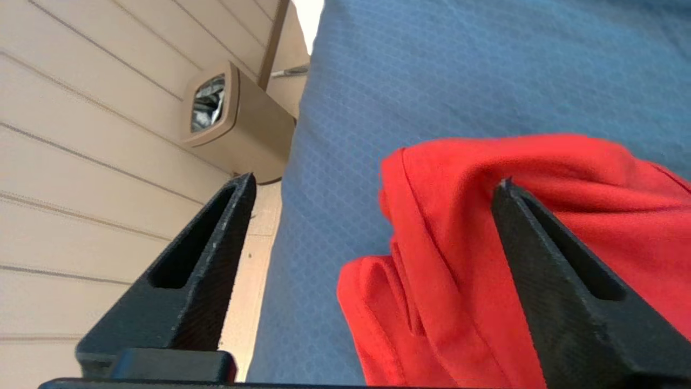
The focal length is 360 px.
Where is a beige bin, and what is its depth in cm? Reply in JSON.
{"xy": [232, 125], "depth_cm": 86.0}
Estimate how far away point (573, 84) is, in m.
0.179
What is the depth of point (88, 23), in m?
0.765
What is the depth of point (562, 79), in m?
0.182
